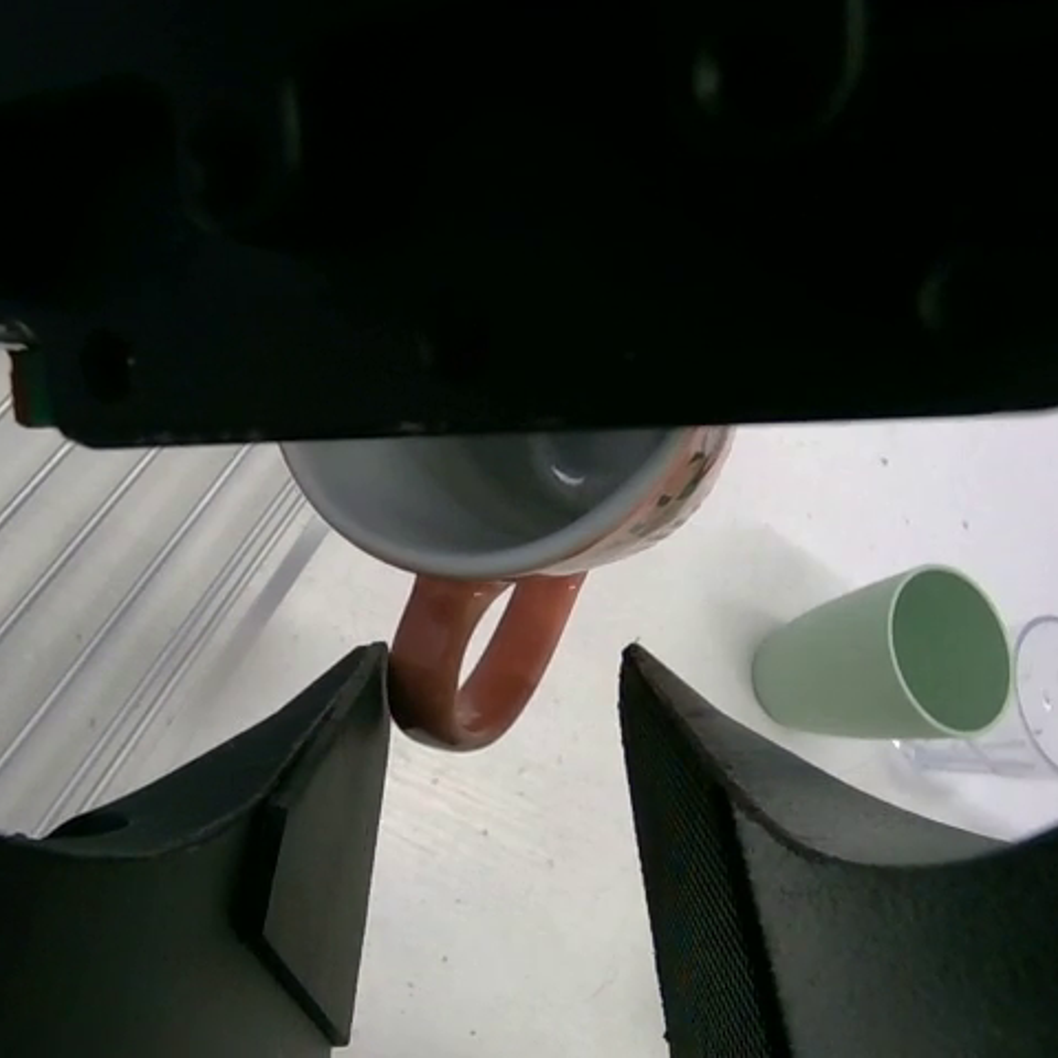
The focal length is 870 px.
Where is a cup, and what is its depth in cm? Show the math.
Position in the image: (825, 684)
Edge pixels: (757, 652), (1008, 652)
Size in pixels = 1008 − 757 = 251 px
Actual size ≈ 11.7 cm
Depth = focal length × actual size ÷ size in pixels = 870 × 11.7 ÷ 251 = 40.6 cm
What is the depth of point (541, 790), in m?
0.395
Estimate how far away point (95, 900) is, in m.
0.050
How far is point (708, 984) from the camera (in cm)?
9.5
